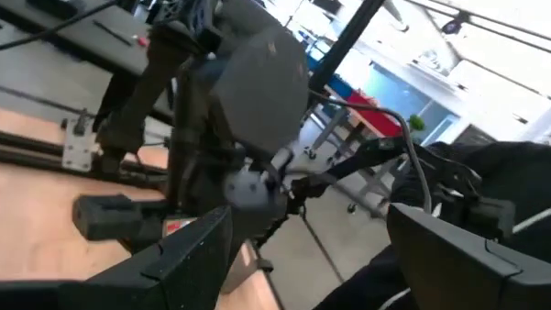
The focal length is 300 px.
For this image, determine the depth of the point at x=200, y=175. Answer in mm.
236 mm
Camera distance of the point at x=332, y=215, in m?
3.342 m
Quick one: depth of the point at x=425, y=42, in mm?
4898 mm
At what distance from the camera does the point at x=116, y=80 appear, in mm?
897 mm
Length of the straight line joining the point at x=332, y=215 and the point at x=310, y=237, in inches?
28.2 in
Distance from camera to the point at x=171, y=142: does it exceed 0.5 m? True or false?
False
